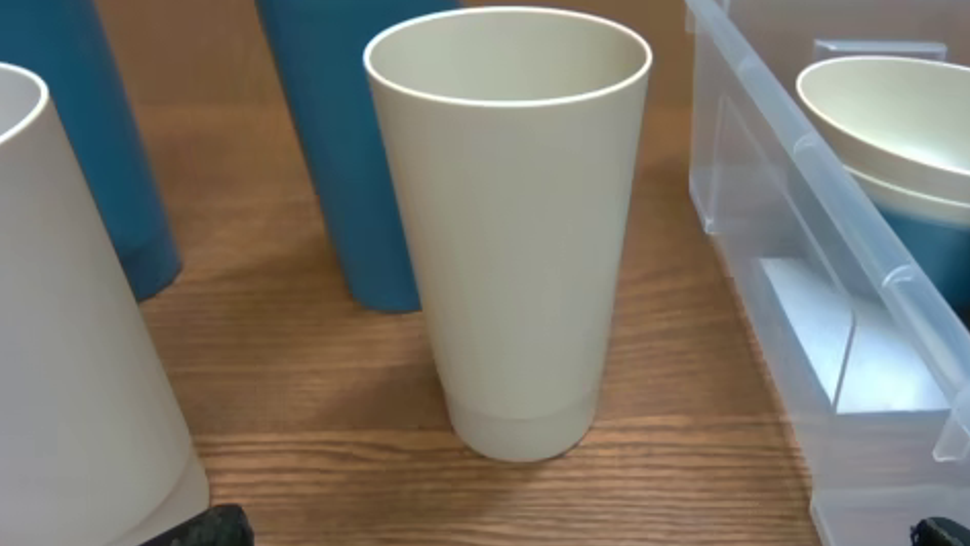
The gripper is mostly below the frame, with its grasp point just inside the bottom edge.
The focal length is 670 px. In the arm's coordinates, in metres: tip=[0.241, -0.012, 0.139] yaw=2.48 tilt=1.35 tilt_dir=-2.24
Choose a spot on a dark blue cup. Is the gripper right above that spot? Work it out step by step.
Dark blue cup: pixel (11, 5)
Going straight down, the gripper lands: below the picture
Error right in the picture ~ -0.225 m
Error up in the picture ~ 0.222 m
Picture right, in the arm's axes = (cos(yaw), sin(yaw)) = (cos(2.48), sin(2.48)) = (-0.789, 0.614)
Picture up, in the arm's axes = (-sin(yaw), cos(yaw)) = (-0.614, -0.789)
Move = error right * picture right + error up * picture up = -0.225 * (-0.789, 0.614) + 0.222 * (-0.614, -0.789) = (0.041, -0.313) m
New position = tip + move = (0.241, -0.012) + (0.041, -0.313) = (0.282, -0.325) m
Distance to move = sqrt(0.041**2 + (-0.313)**2) = 0.316 m
Lined up (within 0.02 m)? 0.316 >= 0.02, so no
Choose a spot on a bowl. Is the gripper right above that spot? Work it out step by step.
Bowl: pixel (944, 128)
Going straight down, the gripper lands: below the picture
Error right in the picture ~ 0.231 m
Error up in the picture ~ 0.342 m
Picture right, in the arm's axes = (cos(yaw), sin(yaw)) = (cos(2.48), sin(2.48)) = (-0.789, 0.614)
Picture up, in the arm's axes = (-sin(yaw), cos(yaw)) = (-0.614, -0.789)
Move = error right * picture right + error up * picture up = 0.231 * (-0.789, 0.614) + 0.342 * (-0.614, -0.789) = (-0.392, -0.128) m
New position = tip + move = (0.241, -0.012) + (-0.392, -0.128) = (-0.151, -0.140) m
Distance to move = sqrt((-0.392)**2 + (-0.128)**2) = 0.412 m
Lined up (within 0.02 m)? 0.412 >= 0.02, so no
